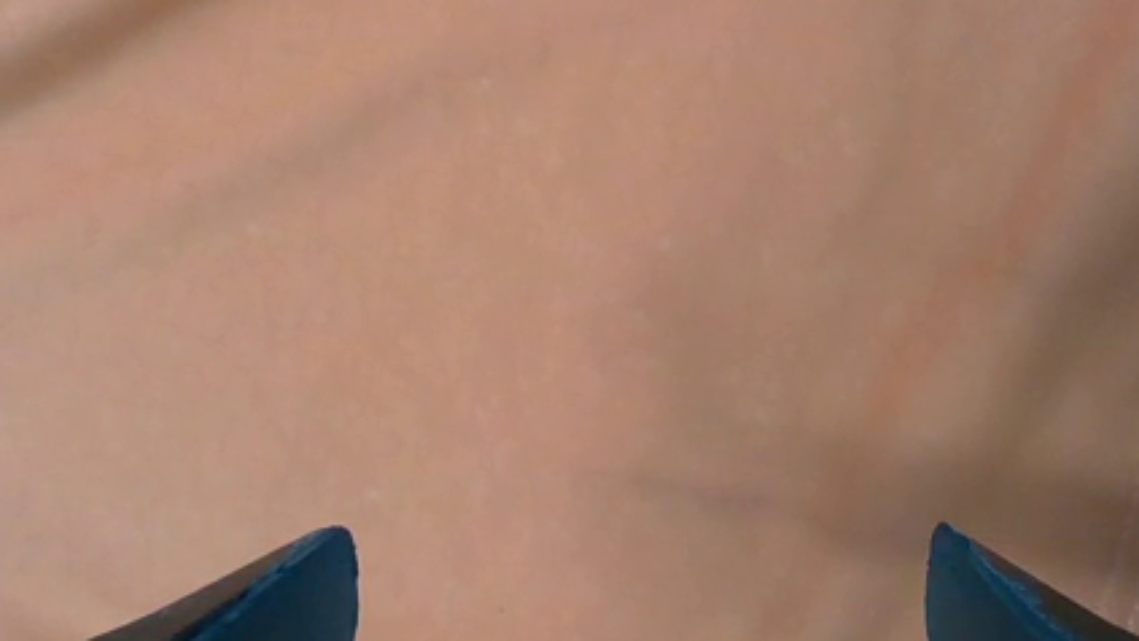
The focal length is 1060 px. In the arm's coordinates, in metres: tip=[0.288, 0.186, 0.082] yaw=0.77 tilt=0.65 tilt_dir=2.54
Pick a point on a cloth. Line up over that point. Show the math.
Cloth: pixel (636, 203)
Where the gripper would land: (704, 436)
Offset right in the image ~ -0.013 m
Offset up in the image ~ 0.047 m
Image right, in the arm's axes = (cos(yaw), sin(yaw)) = (cos(0.77), sin(0.77)) = (0.718, 0.696)
Image up, in the arm's axes = (-sin(yaw), cos(yaw)) = (-0.696, 0.718)
Move = offset right * image right + offset up * image up = -0.013 * (0.718, 0.696) + 0.047 * (-0.696, 0.718) = (-0.042, 0.025) m
Goal = tip + move = (0.288, 0.186) + (-0.042, 0.025) = (0.246, 0.211) m
Length of the move = sqrt((-0.042)**2 + 0.025**2) = 0.049 m
Lined up already (within 0.02 m)? 0.049 >= 0.02, so no
